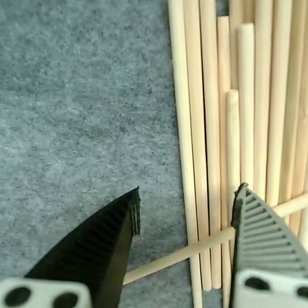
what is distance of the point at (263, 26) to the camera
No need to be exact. 0.10 m
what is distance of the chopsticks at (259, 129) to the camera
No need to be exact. 0.12 m
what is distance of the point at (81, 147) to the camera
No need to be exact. 0.14 m
